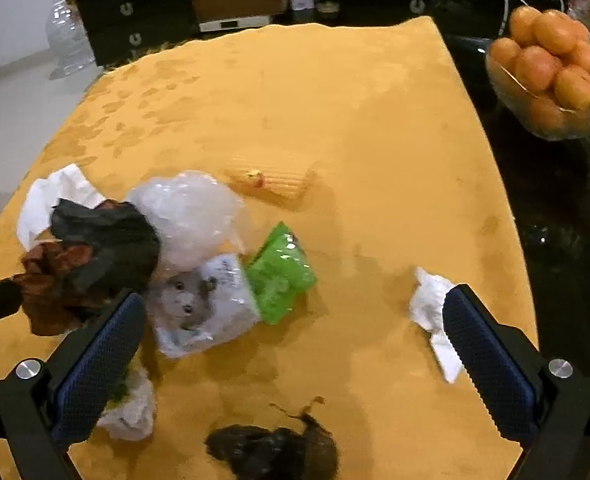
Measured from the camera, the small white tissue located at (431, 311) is 22.3 cm away.
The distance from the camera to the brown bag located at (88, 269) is 17.9 cm.
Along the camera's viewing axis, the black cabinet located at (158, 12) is 116.3 cm out.
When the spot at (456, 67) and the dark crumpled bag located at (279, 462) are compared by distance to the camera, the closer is the dark crumpled bag located at (279, 462).
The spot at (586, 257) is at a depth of 25.0 cm.
